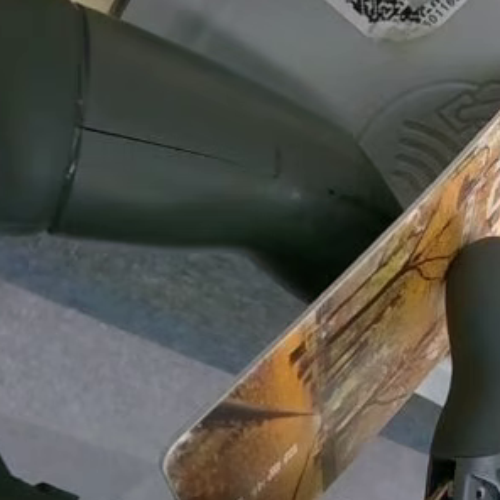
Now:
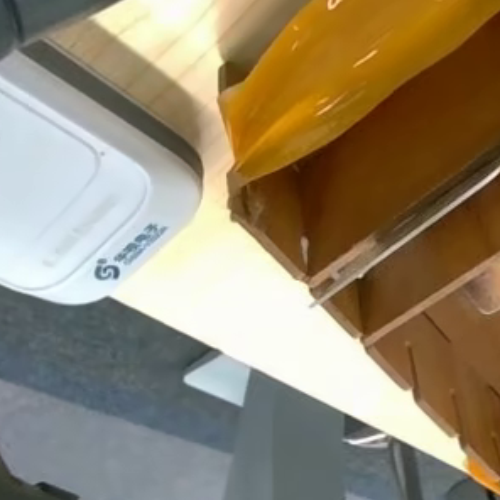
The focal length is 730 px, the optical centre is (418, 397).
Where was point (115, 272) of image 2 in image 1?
out of view
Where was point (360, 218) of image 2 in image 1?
out of view
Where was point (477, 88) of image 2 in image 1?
out of view
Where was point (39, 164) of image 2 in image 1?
out of view
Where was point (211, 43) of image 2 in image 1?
out of view
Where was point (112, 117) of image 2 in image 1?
out of view
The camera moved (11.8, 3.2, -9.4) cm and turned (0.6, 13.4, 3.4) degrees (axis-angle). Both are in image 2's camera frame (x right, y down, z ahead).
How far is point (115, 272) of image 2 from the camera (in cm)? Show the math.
Same point in image 1: out of view, so can't triangulate
Estimated depth ≈ 27.7 cm
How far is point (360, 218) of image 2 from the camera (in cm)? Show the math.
Same point in image 1: out of view, so can't triangulate
Estimated depth ≈ 21.5 cm
